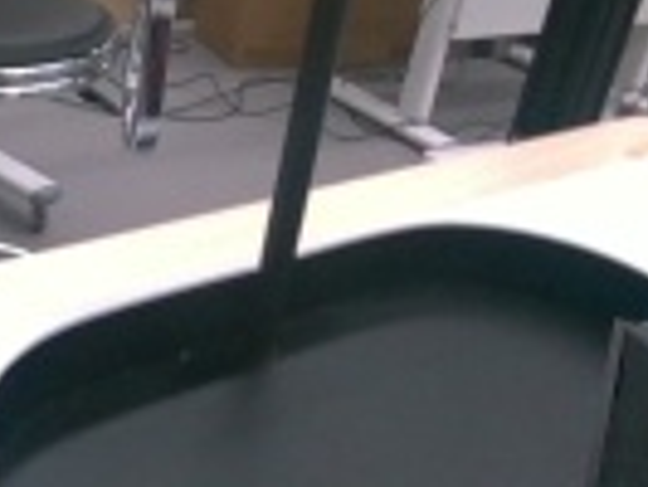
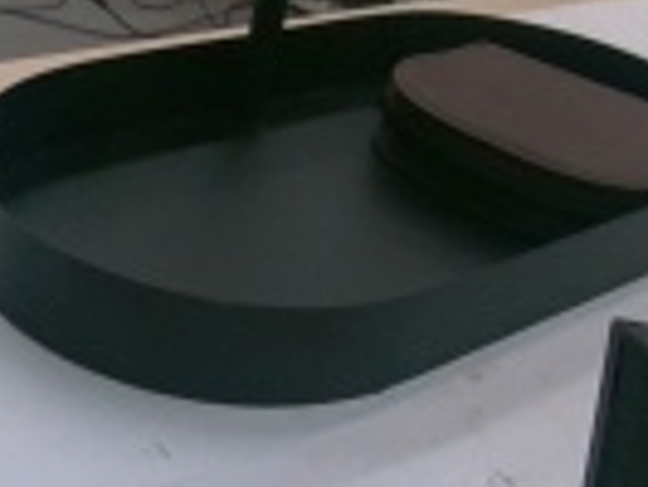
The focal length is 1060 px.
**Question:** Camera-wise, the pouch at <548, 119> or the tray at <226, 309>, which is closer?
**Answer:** tray

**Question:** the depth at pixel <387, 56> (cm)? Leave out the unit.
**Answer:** 46.1

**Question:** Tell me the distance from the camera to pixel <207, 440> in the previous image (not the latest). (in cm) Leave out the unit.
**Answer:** 34.6

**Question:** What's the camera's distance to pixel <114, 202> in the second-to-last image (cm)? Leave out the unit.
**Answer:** 193.1

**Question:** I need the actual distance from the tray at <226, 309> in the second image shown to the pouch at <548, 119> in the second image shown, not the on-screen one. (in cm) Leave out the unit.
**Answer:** 19.2

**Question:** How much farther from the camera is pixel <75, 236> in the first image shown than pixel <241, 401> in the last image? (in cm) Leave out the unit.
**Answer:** 151.3

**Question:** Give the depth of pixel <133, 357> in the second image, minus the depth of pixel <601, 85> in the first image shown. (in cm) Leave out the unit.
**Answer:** -132.3

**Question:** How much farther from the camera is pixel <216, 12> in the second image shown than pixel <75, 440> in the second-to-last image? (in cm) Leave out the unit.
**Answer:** 227.8

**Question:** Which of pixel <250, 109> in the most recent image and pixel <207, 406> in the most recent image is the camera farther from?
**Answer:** pixel <250, 109> in the most recent image

